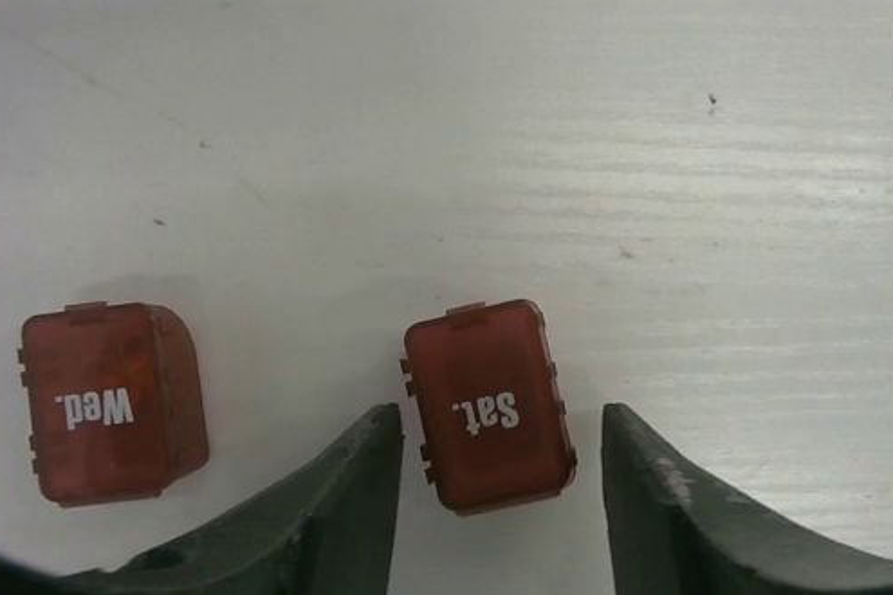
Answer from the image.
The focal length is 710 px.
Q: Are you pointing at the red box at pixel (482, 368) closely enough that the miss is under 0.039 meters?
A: Yes
